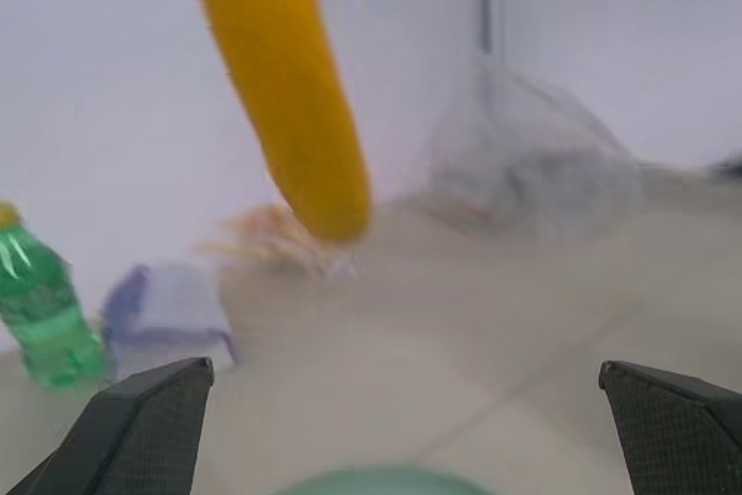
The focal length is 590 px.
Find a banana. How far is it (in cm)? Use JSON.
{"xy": [291, 105], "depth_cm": 20.1}
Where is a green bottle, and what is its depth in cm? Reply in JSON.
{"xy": [34, 294], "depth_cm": 49.0}
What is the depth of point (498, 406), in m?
0.421
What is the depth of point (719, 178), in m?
0.736
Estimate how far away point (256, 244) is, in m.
0.628
